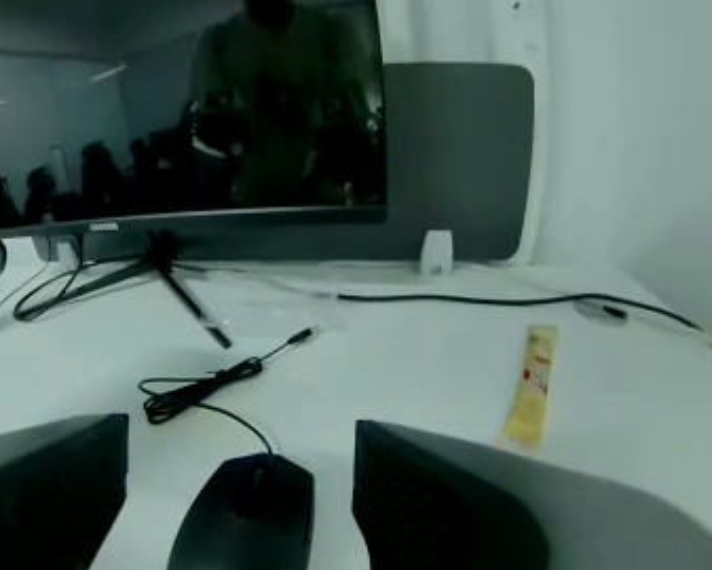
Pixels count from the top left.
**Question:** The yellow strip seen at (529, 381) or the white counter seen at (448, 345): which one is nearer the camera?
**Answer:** The yellow strip.

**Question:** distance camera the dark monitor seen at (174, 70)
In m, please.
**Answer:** 0.218 m.

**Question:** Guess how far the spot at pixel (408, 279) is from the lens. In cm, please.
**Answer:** 42.0 cm.

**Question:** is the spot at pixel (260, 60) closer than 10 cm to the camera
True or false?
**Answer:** False.

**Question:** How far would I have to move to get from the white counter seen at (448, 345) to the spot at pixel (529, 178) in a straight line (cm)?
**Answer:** 23.3 cm.

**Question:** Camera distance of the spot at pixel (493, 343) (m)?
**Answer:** 0.314 m.

